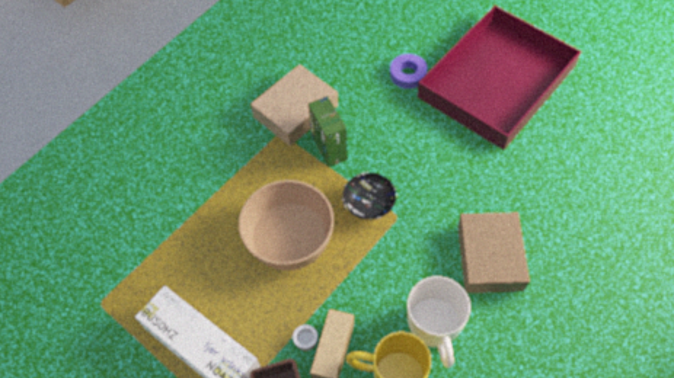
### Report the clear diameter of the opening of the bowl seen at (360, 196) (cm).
Around 8 centimetres.

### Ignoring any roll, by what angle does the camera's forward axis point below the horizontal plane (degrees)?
Around 59°.

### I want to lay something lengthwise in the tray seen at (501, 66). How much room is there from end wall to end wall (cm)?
Around 22 centimetres.

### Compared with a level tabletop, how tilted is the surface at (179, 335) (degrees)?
Around 0°.

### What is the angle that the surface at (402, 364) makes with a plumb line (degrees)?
Around 90°.

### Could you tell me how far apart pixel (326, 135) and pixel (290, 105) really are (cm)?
Around 13 centimetres.

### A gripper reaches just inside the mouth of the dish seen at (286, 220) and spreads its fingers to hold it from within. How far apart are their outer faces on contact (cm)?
Around 13 centimetres.

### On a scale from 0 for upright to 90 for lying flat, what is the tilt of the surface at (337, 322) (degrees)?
Around 90°.

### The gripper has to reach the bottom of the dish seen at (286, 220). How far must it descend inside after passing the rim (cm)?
Around 5 centimetres.

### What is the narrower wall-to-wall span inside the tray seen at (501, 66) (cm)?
Around 17 centimetres.

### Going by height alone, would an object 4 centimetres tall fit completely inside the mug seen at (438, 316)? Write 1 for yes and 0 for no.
1

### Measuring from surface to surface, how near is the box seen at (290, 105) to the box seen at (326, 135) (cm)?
Around 1 centimetre.

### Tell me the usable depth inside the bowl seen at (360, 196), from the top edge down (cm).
Around 2 centimetres.

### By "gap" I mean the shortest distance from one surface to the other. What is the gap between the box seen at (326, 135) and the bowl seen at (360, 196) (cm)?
Around 5 centimetres.

